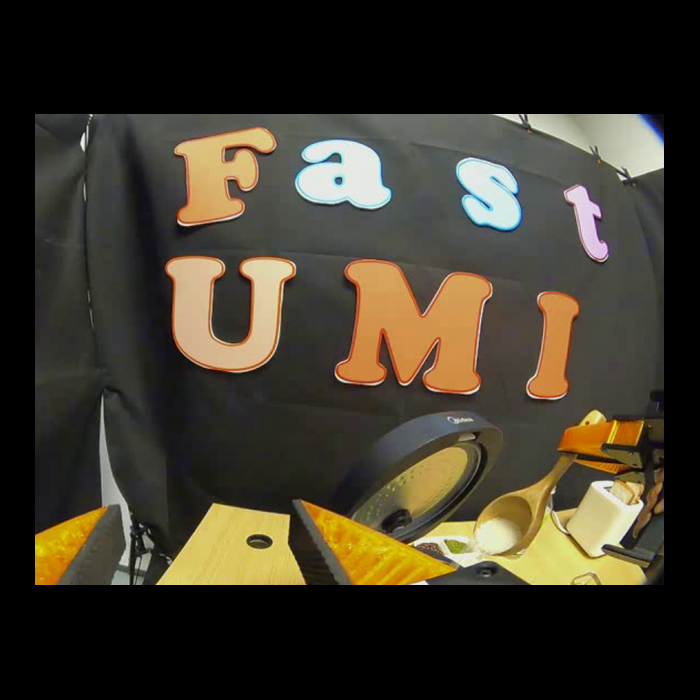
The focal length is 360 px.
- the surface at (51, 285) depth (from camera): 58.9 cm.
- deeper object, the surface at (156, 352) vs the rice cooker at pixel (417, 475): The surface at (156, 352).
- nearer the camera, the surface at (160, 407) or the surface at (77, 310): The surface at (77, 310).
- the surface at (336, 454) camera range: 85.4 cm.
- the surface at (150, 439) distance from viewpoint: 88.5 cm.
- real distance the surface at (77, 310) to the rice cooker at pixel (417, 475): 88.5 cm.
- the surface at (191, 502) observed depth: 93.6 cm.
